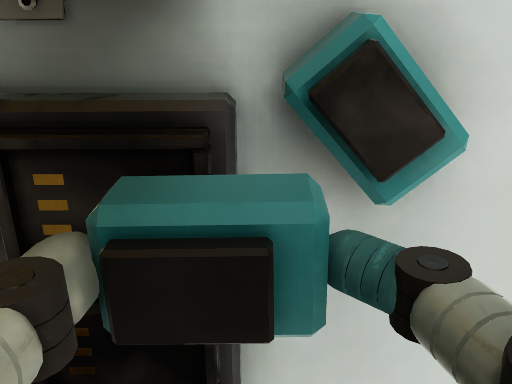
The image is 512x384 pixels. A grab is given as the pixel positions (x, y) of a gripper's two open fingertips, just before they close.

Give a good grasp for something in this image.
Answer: [[312, 159], [438, 58]]

